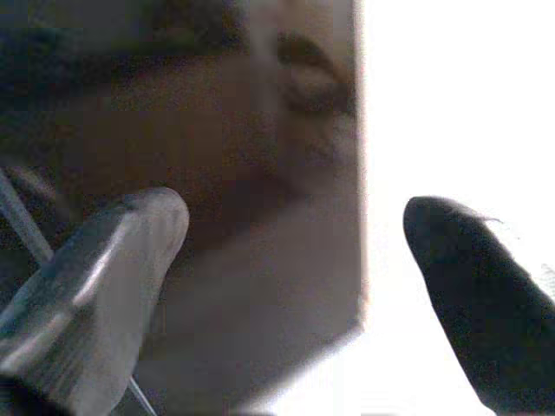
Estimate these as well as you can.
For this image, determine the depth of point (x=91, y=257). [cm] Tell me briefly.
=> Somewhere near 6.3 centimeters.
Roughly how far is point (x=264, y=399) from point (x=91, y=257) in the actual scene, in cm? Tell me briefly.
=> It's about 99.8 centimeters.
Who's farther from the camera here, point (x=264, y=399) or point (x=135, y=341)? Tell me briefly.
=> Point (x=264, y=399) is further away.
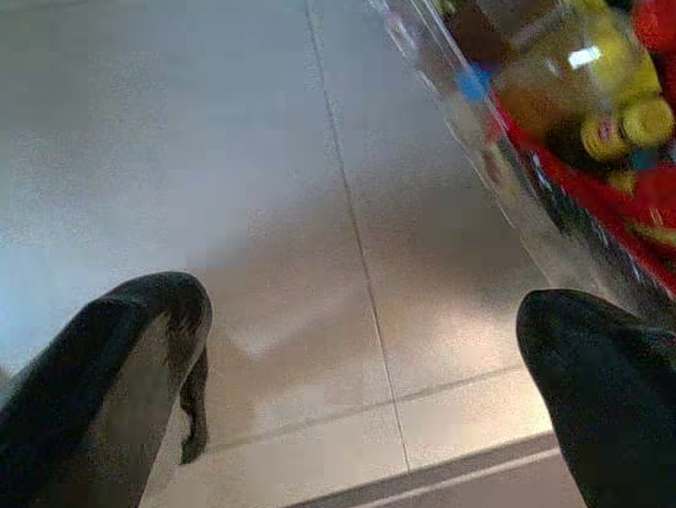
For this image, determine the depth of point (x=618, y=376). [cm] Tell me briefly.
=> Somewhere near 7.1 centimeters.
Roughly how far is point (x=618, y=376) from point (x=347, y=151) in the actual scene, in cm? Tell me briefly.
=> It's about 61.8 centimeters.
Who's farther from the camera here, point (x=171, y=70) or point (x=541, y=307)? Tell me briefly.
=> Point (x=171, y=70) is further away.
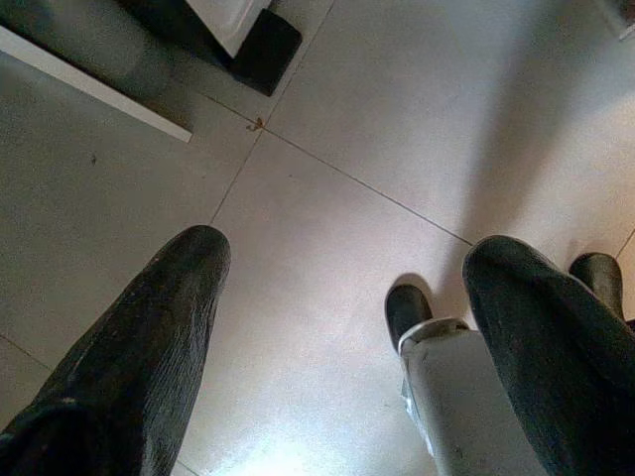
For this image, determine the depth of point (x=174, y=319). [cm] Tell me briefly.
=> Somewhere near 6.8 centimeters.
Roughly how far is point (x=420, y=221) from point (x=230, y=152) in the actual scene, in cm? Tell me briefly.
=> It's about 32.7 centimeters.
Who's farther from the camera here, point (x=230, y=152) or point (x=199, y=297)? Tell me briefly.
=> Point (x=230, y=152) is further away.
